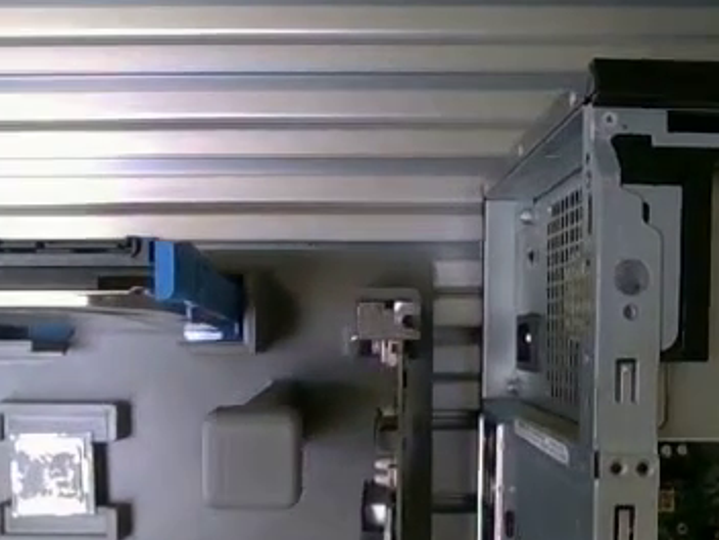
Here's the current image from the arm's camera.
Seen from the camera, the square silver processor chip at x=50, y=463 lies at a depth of 36 cm.
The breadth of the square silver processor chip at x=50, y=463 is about 4 cm.
